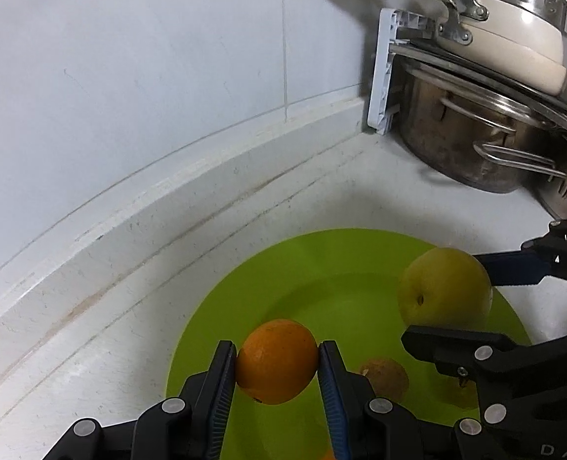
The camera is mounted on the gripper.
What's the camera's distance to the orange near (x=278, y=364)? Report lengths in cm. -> 9.6
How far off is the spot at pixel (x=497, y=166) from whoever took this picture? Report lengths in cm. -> 26.6
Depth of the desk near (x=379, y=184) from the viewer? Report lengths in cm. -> 29.0
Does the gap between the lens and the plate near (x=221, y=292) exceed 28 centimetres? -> No.
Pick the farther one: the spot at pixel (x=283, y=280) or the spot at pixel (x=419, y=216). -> spot at pixel (x=419, y=216)
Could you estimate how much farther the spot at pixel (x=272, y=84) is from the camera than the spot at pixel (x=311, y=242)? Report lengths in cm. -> 4.9
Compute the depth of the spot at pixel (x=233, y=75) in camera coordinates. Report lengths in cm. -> 21.6
